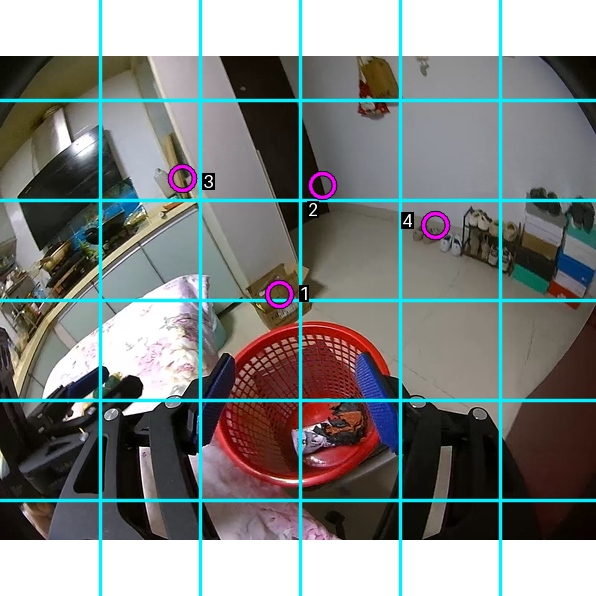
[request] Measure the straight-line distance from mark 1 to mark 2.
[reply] ~163 cm
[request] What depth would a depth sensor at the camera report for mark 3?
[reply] ~99 cm
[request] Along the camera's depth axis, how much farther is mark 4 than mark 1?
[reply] ~37 cm
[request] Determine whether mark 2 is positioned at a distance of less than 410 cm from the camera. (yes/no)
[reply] yes
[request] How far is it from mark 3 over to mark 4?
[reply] ~179 cm
